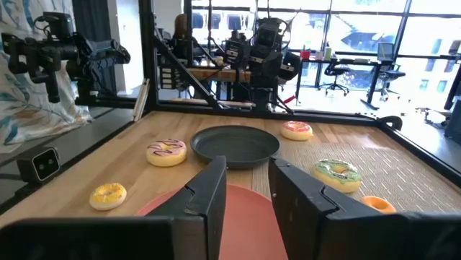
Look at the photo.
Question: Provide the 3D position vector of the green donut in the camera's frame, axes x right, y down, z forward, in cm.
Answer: 20.4, 7.7, 39.3

